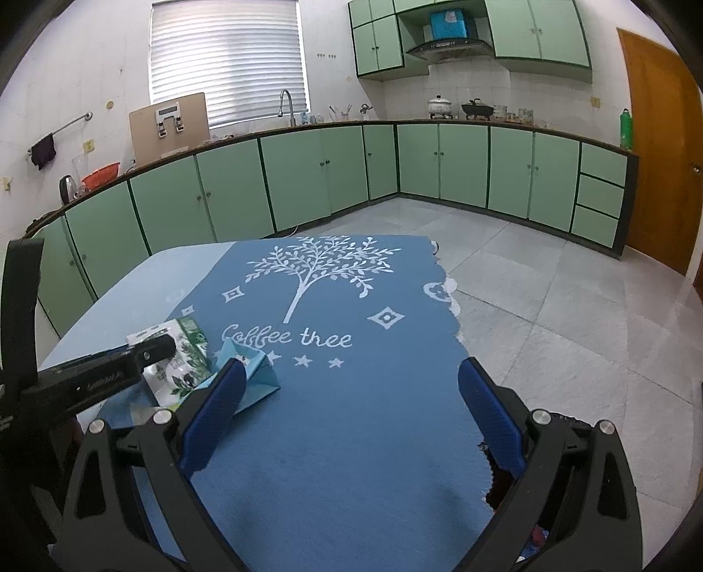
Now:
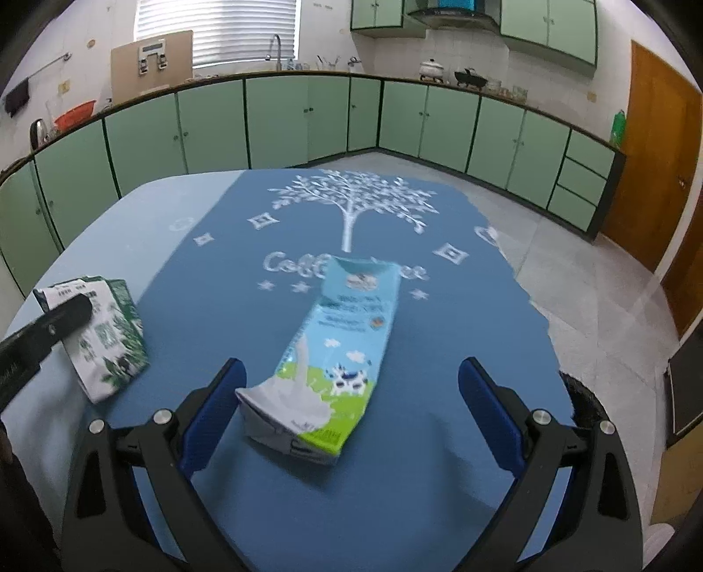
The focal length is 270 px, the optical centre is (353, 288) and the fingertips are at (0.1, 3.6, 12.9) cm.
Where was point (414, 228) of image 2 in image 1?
[359, 293]
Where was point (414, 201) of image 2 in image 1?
[374, 262]
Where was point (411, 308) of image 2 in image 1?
[322, 377]
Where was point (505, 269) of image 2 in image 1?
[446, 325]
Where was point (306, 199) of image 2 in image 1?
[275, 270]
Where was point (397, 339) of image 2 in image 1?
[295, 405]
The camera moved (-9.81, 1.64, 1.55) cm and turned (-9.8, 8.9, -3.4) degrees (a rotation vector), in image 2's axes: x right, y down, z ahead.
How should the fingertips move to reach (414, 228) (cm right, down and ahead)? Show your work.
In image 1: (359, 293)
Lens distortion: small
Without the rotation = (359, 293) rotated by (9.8, -8.9, 3.4) degrees = (318, 245)
Parallax in x = 318 − 414 = -96 px
Pixels from centre = 318 − 353 = -35 px
Depth = (focal length × move right − pixels from centre × move ahead) ÷ parallax = (270 × (-9.81) − (-35) × 1.55) ÷ (-96) = (-2648.7 − (-54.25)) ÷ (-96) = -2594.45 ÷ (-96) = 27.0 cm
Right of the camera ≈ 6.3 cm
Down from the camera ≈ -6.2 cm
Offset = (right, down, depth) − fingertips = (6.3, -6.2, 27.0) − (0.1, 3.6, 12.9) = (6.2, -9.8, 14.1) cm
Would the fingertips close on that exact spot? no
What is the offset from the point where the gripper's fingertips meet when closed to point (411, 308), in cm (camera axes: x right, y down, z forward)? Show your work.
In image 1: (322, 377)
Lens distortion: small
Without the rotation = (322, 377) rotated by (9.8, -8.9, 3.4) degrees = (277, 327)
Parallax in x = 277 − 411 = -134 px
Pixels from centre = 277 − 353 = -76 px
Depth = (focal length × move right − pixels from centre × move ahead) ÷ parallax = (270 × (-9.81) − (-76) × 1.55) ÷ (-134) = (-2648.7 − (-117.8)) ÷ (-134) = -2530.9 ÷ (-134) = 18.9 cm
Right of the camera = (x − centre x) × depth ÷ focal length = (411 − 353) × 18.9 ÷ 270 = 4.1 cm
Down from the camera = (y − centre y) × depth ÷ focal length = (308 − 288) × 18.9 ÷ 270 = 1.4 cm
Offset = (right, down, depth) − fingertips = (4.1, 1.4, 18.9) − (0.1, 3.6, 12.9) = (4.0, -2.2, 6.0) cm
Would the fingertips close on that exact spot? no
